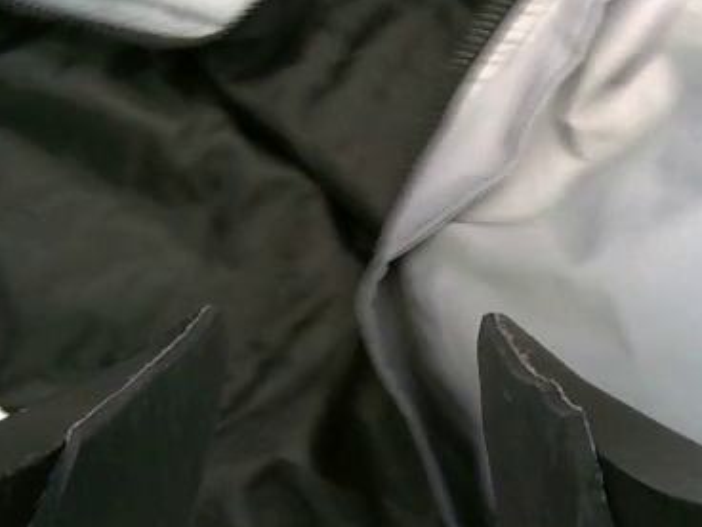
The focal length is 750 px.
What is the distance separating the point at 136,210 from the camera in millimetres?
314

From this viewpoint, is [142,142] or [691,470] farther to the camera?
[142,142]

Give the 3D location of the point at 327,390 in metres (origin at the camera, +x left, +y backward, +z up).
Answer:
(0.009, -0.281, -0.047)

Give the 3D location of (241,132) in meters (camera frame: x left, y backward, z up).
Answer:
(0.045, -0.309, 0.054)

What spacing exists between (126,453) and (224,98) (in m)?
0.238

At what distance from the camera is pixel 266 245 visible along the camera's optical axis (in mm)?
301

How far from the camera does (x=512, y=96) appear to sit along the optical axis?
8.70 inches

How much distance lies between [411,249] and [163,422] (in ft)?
0.400

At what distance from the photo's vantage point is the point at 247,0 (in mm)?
281

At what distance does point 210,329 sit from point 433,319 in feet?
0.283

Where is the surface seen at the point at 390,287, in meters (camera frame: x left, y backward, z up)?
(-0.012, -0.228, -0.007)

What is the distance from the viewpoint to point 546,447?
0.307ft

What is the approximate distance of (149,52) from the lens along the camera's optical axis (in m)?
0.325

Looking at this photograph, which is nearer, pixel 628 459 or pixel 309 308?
pixel 628 459

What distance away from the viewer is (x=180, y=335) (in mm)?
131

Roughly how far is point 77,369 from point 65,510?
0.256 meters

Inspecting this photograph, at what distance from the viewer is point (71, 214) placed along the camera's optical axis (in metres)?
0.323

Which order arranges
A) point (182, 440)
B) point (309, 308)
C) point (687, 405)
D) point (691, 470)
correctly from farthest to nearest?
point (309, 308)
point (687, 405)
point (182, 440)
point (691, 470)

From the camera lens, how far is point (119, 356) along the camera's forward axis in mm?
310

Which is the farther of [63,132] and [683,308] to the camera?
[63,132]

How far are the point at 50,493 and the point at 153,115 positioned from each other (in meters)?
0.264

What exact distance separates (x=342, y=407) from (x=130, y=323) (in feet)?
0.313

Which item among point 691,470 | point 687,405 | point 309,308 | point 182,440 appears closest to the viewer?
point 691,470
